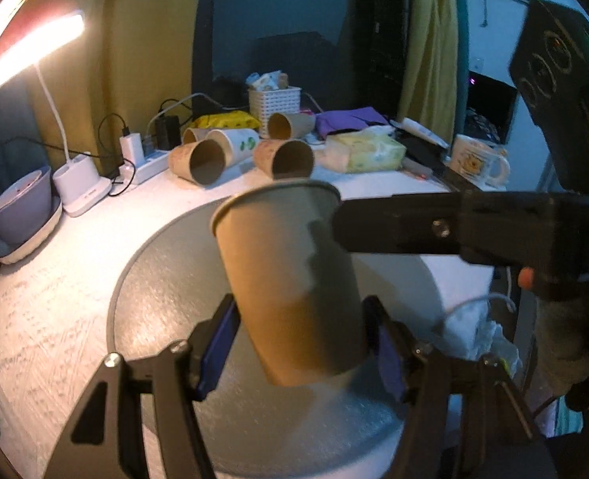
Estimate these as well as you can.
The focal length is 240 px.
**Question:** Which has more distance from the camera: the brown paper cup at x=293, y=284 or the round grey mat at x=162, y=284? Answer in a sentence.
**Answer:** Comparing the round grey mat at x=162, y=284 with the brown paper cup at x=293, y=284, the object at greater depth is the round grey mat.

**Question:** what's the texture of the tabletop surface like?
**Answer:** pale with fine speckles

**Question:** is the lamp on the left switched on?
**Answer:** yes, the lamp on the left is glowing brightly.

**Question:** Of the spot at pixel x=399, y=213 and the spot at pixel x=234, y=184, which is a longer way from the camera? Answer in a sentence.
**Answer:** In terms of distance to the camera, between the spot at pixel x=399, y=213 and the spot at pixel x=234, y=184 the larger belongs to the spot at pixel x=234, y=184.

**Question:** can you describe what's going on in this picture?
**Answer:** a black gripper is holding a brown cup over a round grey mat on a light table. behind it there are more cups lying on their sides, a small white basket, some packets and a mug. a lit lamp stands on the left, and there are curtains and a dark window in the background.

